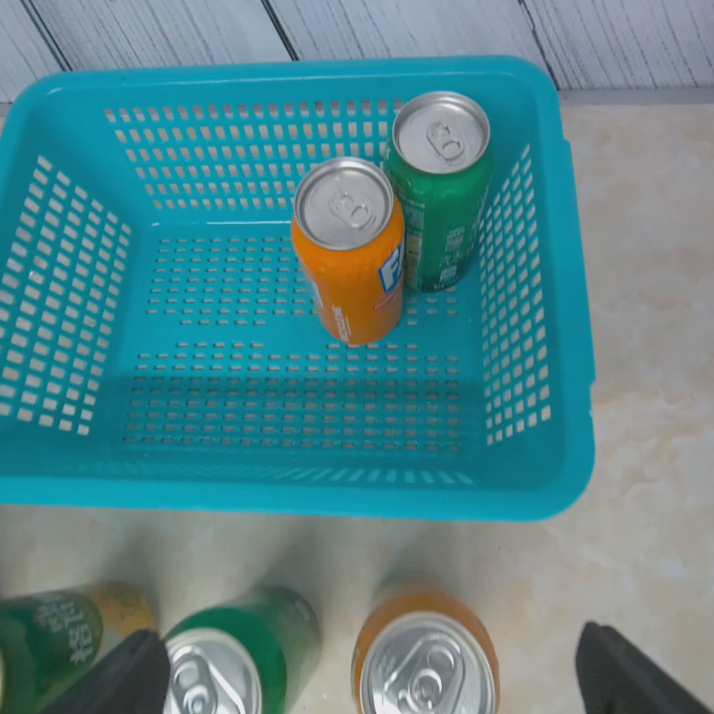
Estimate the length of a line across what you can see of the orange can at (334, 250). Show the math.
Physical size ≈ 5.9 cm
Edges: (294, 250), (402, 250)
Size in the image = 402 - 294 = 108 px
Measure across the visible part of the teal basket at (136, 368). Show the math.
Physical size ≈ 26.2 cm
Edges: (249, 65), (249, 510)
Size in the image = 510 - 65 = 445 px
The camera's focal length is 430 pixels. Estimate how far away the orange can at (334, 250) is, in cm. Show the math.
Distance = focal length × physical size / size in the image = 430 × 5.9 / 108 = 23.5 cm
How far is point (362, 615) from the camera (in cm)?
28.3
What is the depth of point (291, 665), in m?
0.208
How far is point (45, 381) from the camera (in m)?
0.284
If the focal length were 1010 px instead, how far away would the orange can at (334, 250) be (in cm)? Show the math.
Distance = focal length × physical size / size in the image = 1010 × 5.9 / 108 = 55.2 cm
